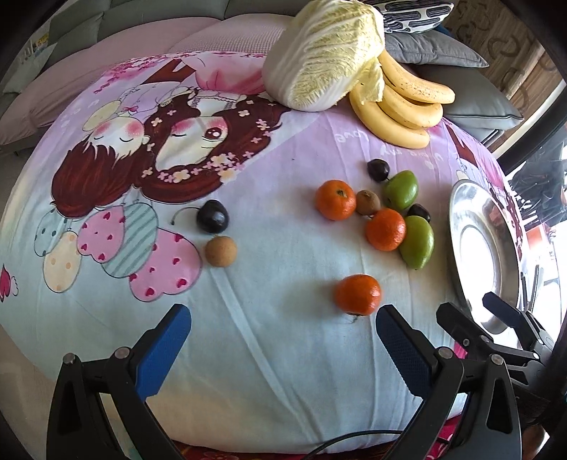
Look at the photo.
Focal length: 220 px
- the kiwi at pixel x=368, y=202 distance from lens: 18.8 centimeters
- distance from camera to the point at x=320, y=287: 16.6 centimeters
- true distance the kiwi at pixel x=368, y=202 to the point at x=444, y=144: 27.7 centimeters
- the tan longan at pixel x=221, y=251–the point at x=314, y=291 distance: 7.7 centimeters
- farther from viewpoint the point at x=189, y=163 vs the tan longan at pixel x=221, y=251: the point at x=189, y=163
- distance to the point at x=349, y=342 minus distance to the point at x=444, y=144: -14.7 centimeters
